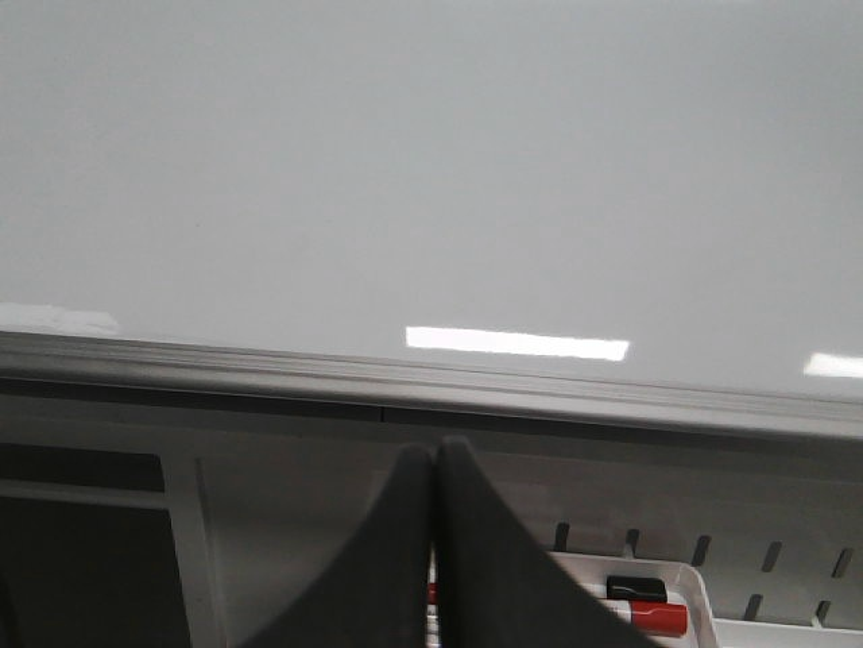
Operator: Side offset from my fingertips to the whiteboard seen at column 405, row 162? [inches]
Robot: 0.5 in left
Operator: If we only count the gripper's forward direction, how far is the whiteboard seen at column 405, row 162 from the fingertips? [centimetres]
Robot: 22.1 cm
